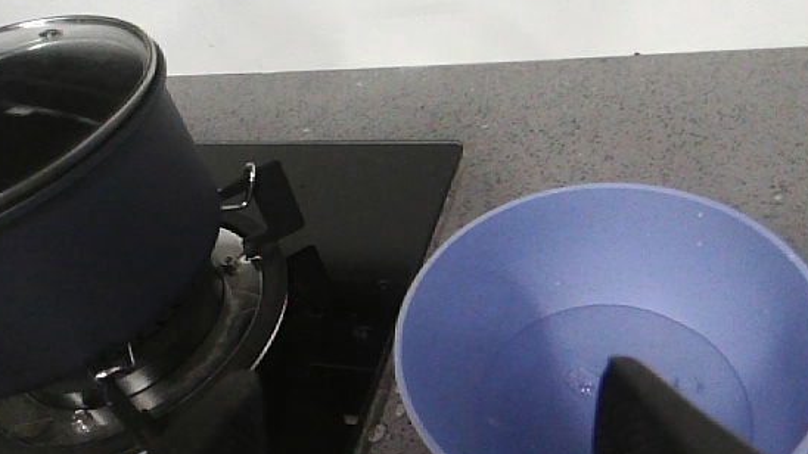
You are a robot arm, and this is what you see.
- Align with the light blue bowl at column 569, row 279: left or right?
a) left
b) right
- b) right
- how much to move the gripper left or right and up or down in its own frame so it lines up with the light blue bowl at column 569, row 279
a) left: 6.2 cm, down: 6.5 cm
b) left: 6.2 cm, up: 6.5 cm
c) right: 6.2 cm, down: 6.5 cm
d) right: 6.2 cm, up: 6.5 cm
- c) right: 6.2 cm, down: 6.5 cm
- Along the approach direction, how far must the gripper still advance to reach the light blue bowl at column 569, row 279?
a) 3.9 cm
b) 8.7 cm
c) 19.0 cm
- c) 19.0 cm
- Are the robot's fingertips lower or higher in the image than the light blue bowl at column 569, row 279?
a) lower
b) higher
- a) lower
